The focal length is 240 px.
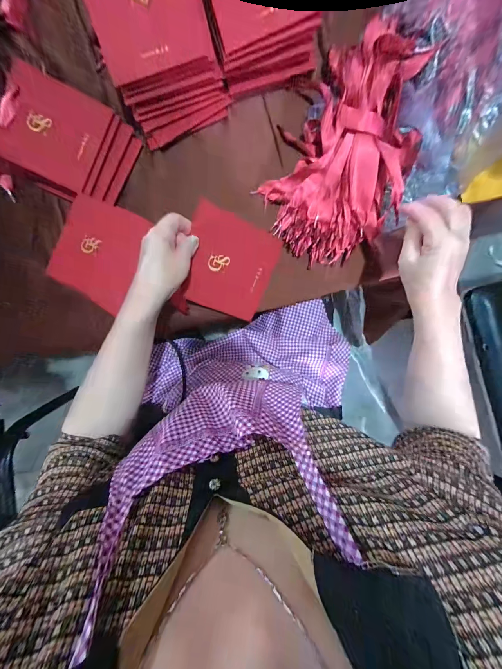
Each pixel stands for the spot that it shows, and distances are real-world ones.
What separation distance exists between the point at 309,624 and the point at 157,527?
0.12m

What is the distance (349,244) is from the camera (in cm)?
38.5

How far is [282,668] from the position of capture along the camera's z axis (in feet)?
0.37

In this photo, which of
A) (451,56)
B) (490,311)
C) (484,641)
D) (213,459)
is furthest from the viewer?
(490,311)

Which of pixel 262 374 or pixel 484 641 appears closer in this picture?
pixel 484 641

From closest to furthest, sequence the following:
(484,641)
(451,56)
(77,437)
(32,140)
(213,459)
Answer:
(484,641) → (213,459) → (77,437) → (451,56) → (32,140)

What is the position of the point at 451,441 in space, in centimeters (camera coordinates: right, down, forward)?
(23.7, 12.7, 28.7)

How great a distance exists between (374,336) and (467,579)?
2.260ft

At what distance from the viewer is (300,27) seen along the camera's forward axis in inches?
13.06

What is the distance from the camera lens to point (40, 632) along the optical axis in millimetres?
144

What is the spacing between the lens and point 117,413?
30.5cm

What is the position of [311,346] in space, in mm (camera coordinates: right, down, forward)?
(118, 22, 472)

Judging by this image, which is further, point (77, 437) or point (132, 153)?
point (132, 153)

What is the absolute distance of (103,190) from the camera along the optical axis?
39.4 centimetres

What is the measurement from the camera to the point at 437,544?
0.525ft

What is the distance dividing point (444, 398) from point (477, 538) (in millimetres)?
187

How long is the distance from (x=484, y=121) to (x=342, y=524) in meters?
0.54

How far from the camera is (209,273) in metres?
0.37

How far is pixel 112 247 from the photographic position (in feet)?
1.29

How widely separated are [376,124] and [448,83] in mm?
111

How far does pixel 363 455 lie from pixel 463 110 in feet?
1.53

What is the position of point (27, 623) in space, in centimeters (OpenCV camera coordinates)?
(-13.5, 17.4, 14.6)

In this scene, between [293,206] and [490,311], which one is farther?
[490,311]
